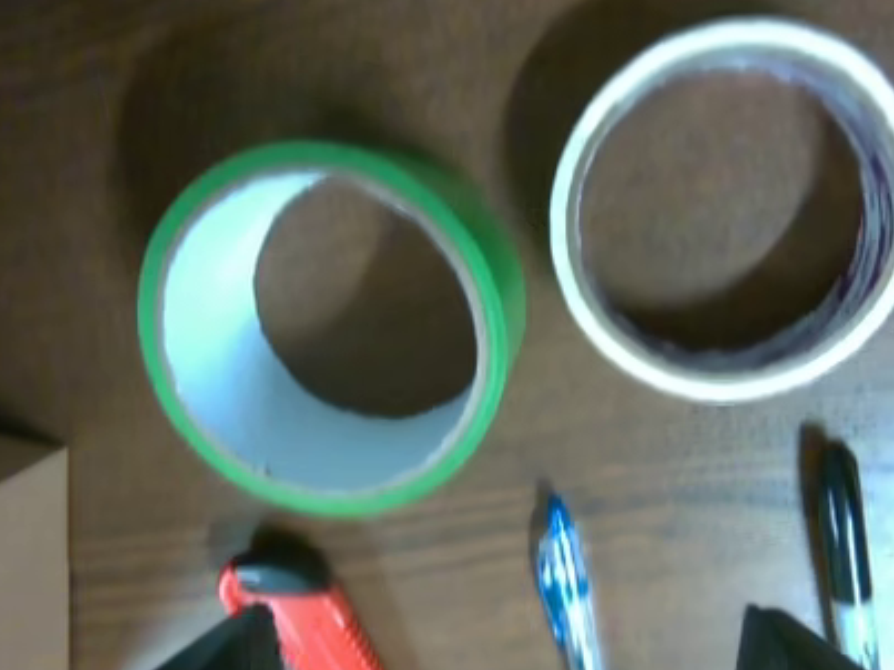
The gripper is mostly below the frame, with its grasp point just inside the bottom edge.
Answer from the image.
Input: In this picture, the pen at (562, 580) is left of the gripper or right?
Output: Right
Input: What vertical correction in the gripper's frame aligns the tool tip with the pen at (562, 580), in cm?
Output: Down by 8.3 centimeters
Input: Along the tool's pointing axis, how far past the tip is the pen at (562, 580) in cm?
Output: 11.0 centimeters
